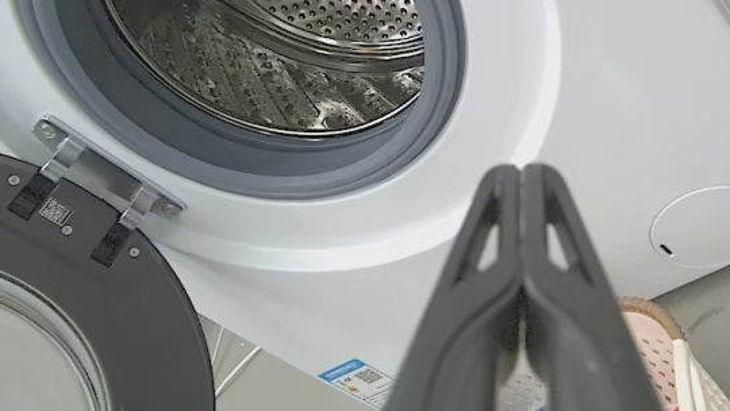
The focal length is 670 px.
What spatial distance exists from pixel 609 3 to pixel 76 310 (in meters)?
0.490

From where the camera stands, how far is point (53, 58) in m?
0.597

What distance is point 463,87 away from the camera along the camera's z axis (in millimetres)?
532

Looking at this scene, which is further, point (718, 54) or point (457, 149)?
point (457, 149)

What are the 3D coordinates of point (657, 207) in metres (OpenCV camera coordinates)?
(0.257, 0.003, 0.561)

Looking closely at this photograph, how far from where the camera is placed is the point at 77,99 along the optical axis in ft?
2.037

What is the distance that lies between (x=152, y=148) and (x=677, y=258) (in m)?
0.497

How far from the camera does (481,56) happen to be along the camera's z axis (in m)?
0.505

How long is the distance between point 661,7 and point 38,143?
1.800 ft

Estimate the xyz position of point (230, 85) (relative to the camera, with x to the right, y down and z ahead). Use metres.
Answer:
(-0.167, -0.153, 0.883)

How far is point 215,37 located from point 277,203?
35.0cm

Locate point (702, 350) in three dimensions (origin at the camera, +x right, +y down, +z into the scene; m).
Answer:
(0.325, 0.145, 0.615)

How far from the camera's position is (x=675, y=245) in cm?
59.2

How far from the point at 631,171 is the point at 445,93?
172 millimetres

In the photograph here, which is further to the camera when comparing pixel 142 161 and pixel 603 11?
pixel 142 161

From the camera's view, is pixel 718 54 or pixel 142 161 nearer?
pixel 718 54

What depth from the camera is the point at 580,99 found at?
0.494 m

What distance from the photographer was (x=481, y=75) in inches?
20.39

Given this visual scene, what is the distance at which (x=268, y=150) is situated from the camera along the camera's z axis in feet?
2.253

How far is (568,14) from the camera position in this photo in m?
0.443

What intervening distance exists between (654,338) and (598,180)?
0.141 m
